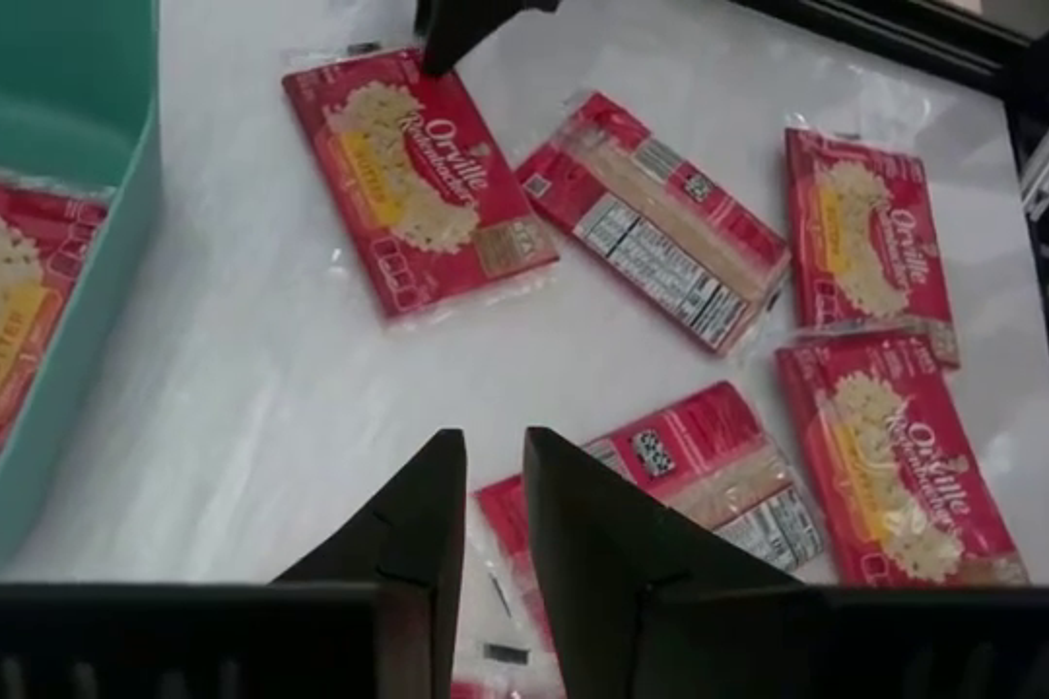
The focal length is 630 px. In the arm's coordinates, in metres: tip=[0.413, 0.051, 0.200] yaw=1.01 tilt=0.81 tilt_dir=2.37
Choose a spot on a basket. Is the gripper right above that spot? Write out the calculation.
Basket: pixel (105, 134)
Going straight down, the gripper lands at: (371, 578)
Error right in the image ≈ -0.152 m
Error up in the image ≈ 0.213 m
Image right, in the arm's axes = (cos(yaw), sin(yaw)) = (cos(1.01), sin(1.01)) = (0.532, 0.847)
Image up, in the arm's axes = (-sin(yaw), cos(yaw)) = (-0.847, 0.532)
Move = error right * image right + error up * image up = -0.152 * (0.532, 0.847) + 0.213 * (-0.847, 0.532) = (-0.261, -0.015) m
New position = tip + move = (0.413, 0.051) + (-0.261, -0.015) = (0.152, 0.036) m
Length of the move = sqrt((-0.261)^2 + (-0.015)^2) = 0.261 m
Lined up (within 0.02 m)? 0.261 >= 0.02, so no
